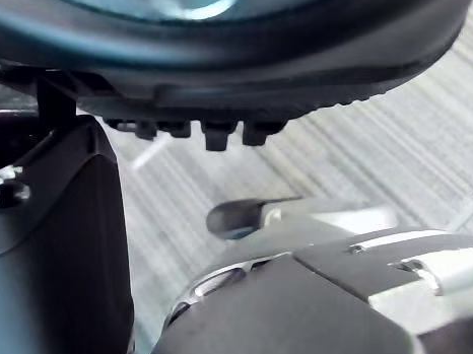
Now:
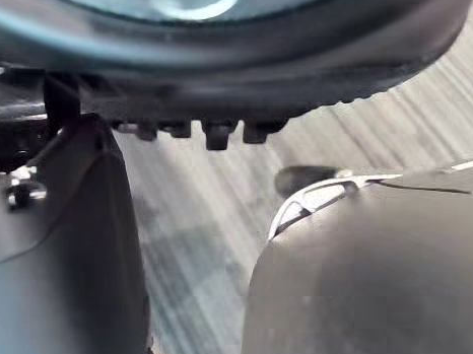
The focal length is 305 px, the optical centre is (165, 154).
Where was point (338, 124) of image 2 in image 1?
[259, 153]
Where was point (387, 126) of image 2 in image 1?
[302, 149]
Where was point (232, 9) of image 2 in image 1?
moved
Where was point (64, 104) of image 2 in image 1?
on the gripper
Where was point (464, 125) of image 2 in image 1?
[371, 138]
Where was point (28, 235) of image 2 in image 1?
moved
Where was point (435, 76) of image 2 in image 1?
hidden
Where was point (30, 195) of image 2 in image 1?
moved
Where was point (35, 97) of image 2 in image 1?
moved
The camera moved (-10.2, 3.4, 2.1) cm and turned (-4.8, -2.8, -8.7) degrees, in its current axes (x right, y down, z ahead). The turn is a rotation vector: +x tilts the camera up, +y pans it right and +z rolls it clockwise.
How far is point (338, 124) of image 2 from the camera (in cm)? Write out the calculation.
Match in image 1: (259, 153)
Lens distortion: small
Without the rotation = (259, 153) rotated by (4.8, 2.8, 8.7) degrees = (277, 143)
Parallax in x = 277 - 338 = -61 px
Pixels from centre = 277 - 165 = 112 px
Depth = (focal length * move right - pixels from centre * move ahead) / parallax = (305 * (-10.2) - 112 * 2.1) / (-61) = (-3111 - 235.2) / (-61) = -3346.2 / (-61) = 54.9 cm
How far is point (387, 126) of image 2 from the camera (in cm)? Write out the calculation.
Match in image 1: (302, 149)
Lens distortion: small
Without the rotation = (302, 149) rotated by (4.8, 2.8, 8.7) degrees = (322, 146)
Parallax in x = 322 - 387 = -65 px
Pixels from centre = 322 - 165 = 157 px
Depth = (focal length * move right - pixels from centre * move ahead) / parallax = (305 * (-10.2) - 157 * 2.1) / (-65) = (-3111 - 329.7) / (-65) = -3440.7 / (-65) = 52.9 cm
